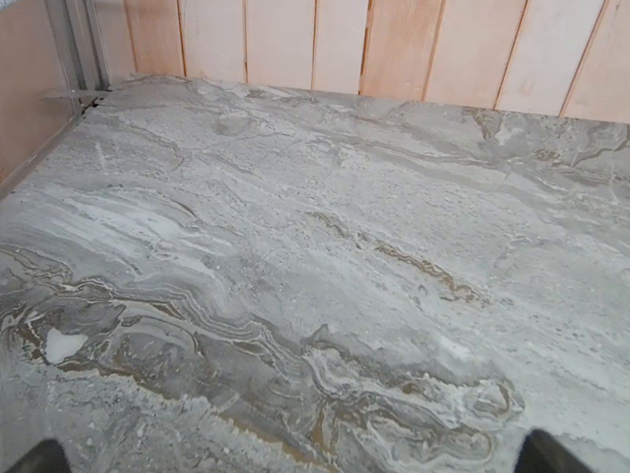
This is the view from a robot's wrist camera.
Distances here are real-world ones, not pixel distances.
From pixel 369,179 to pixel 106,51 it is 322 mm.
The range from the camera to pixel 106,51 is 464 mm.
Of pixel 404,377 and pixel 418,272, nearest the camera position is pixel 404,377.
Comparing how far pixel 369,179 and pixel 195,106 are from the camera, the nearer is pixel 369,179.
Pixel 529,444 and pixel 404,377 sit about 141 mm from each other.
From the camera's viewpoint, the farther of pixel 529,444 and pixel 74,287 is pixel 74,287.
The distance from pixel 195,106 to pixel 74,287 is 212 mm.
